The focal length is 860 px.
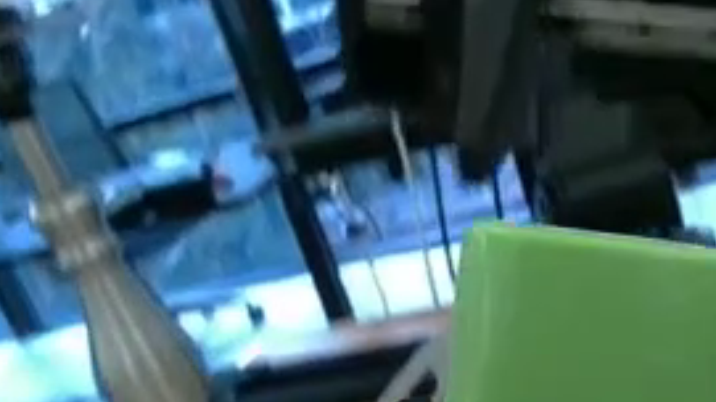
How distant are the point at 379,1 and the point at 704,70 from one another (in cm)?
8.8

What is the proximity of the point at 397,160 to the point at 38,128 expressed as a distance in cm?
66.6

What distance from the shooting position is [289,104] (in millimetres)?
1189

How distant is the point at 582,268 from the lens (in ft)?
0.293

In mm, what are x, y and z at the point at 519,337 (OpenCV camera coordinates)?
(17, 15, 90)

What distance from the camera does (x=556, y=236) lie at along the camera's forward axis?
0.090 metres

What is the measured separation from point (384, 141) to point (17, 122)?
2.161 ft

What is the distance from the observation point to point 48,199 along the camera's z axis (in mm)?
471

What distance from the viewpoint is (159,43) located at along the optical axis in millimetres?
3376

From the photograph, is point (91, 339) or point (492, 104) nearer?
point (492, 104)

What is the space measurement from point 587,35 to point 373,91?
0.062 m

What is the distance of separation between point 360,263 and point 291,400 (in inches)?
77.96

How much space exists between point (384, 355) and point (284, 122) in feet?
1.818

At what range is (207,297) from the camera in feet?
11.470

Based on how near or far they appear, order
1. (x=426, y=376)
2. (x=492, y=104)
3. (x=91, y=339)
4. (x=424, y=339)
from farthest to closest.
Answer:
1. (x=424, y=339)
2. (x=426, y=376)
3. (x=91, y=339)
4. (x=492, y=104)

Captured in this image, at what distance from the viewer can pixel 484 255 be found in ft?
0.300

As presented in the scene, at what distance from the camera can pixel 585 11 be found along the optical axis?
0.214 metres

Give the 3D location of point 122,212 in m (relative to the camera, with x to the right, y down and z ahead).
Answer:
(-0.566, 0.036, 2.208)

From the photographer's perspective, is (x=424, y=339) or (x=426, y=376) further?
(x=424, y=339)

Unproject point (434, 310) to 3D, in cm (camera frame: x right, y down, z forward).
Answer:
(7.3, 10.3, 79.6)

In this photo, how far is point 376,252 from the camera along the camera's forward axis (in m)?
2.680

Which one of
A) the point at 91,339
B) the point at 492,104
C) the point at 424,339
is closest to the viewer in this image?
the point at 492,104

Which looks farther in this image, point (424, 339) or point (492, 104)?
point (424, 339)
